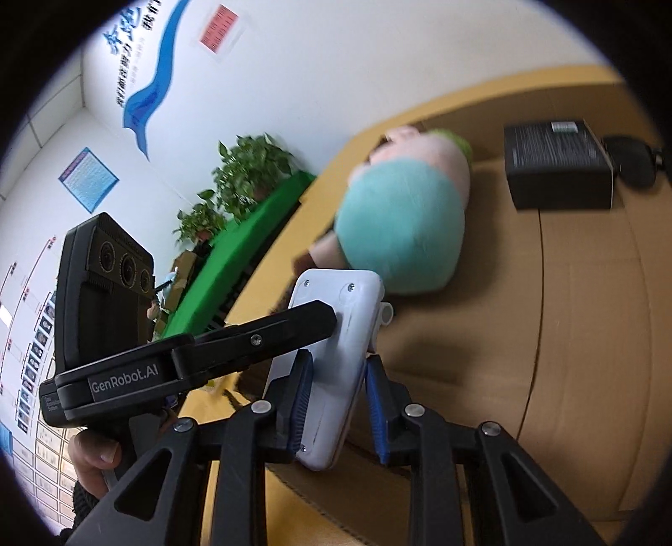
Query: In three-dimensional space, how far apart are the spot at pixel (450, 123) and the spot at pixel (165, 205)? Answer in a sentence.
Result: In the real scene, the spot at pixel (450, 123) and the spot at pixel (165, 205) are separated by 233.0 cm, point to point.
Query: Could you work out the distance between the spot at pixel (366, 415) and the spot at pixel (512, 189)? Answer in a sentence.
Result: A string stretched from the spot at pixel (366, 415) to the spot at pixel (512, 189) would measure 22.7 cm.
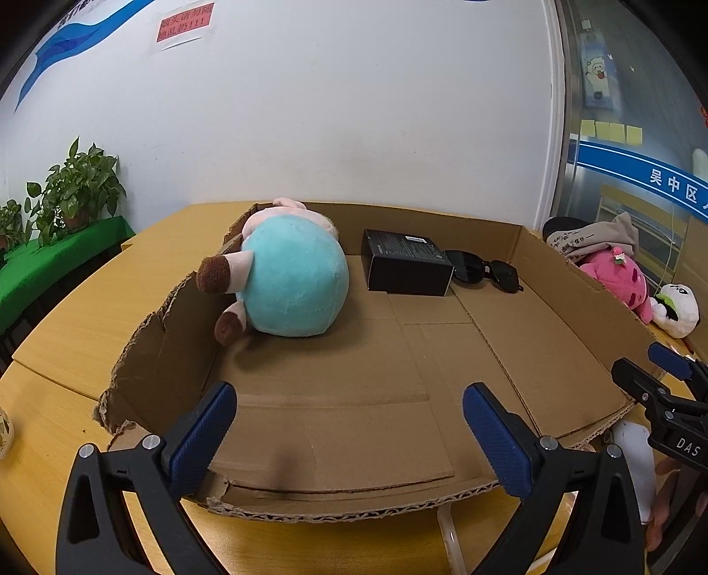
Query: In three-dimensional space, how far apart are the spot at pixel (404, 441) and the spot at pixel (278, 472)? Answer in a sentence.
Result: In the real scene, the spot at pixel (404, 441) and the spot at pixel (278, 472) are separated by 7.9 cm, point to point.
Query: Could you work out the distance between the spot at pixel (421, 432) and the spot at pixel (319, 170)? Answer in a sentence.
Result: A string stretched from the spot at pixel (421, 432) to the spot at pixel (319, 170) would measure 82.3 cm.
